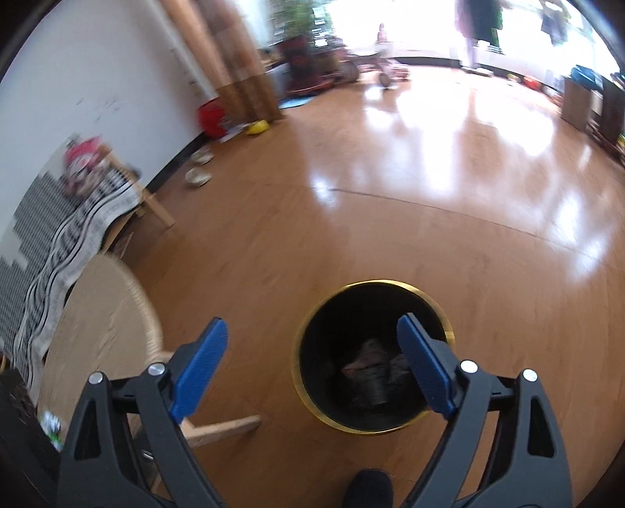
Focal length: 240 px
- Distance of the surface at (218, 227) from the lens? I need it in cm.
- The surface at (218, 227) appears at a camera distance of 102.6 centimetres.
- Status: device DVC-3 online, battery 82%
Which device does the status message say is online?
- DVC-3
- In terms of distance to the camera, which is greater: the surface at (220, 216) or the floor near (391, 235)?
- Between the surface at (220, 216) and the floor near (391, 235), the greater distance from the camera belongs to the surface at (220, 216).
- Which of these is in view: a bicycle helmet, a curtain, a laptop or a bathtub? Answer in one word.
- Curtain
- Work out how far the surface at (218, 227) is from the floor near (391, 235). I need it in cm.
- Straight-line distance, the surface at (218, 227) to the floor near (391, 235): 74.1 centimetres.
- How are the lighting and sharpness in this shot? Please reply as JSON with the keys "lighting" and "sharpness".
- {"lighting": "bright daylight from the far windows, with glare on the floor", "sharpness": "slightly blurry"}
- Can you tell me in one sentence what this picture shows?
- A two-fingered gripper with blue pads is held above a black bin with a gold rim on a shiny brown floor, with a round wooden table, a patterned throw and bright windows around the room.
